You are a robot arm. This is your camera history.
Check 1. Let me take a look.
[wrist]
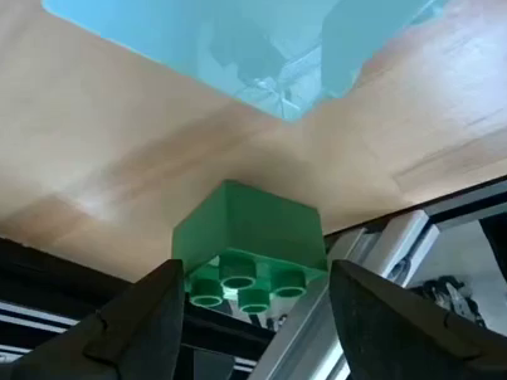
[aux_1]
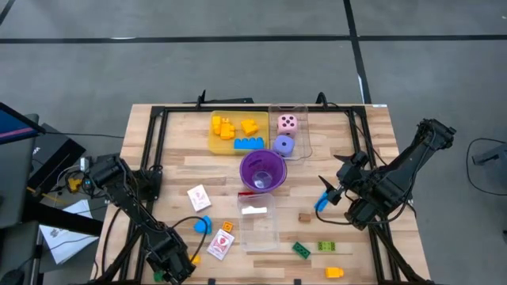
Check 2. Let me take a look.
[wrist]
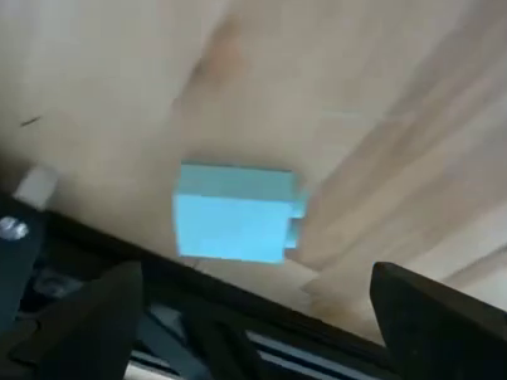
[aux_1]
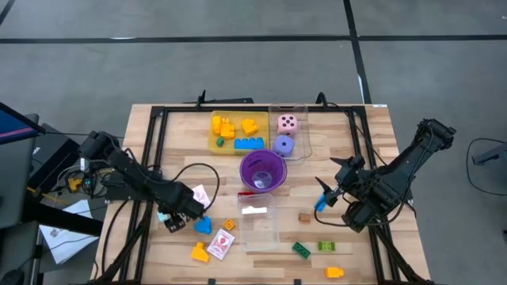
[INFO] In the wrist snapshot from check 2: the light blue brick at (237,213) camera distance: 13.8 cm.
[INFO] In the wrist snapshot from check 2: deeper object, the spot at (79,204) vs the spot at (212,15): The spot at (79,204).
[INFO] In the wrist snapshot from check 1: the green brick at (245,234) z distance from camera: 10.0 cm.
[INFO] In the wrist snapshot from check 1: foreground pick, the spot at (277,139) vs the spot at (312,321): The spot at (277,139).
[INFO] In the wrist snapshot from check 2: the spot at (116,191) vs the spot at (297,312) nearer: The spot at (116,191).
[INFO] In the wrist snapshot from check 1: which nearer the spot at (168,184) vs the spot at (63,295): The spot at (168,184).
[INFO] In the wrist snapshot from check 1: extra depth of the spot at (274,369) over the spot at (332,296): 2.7 cm.
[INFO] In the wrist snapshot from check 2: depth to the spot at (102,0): 10.3 cm.
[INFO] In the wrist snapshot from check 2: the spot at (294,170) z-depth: 14.1 cm.
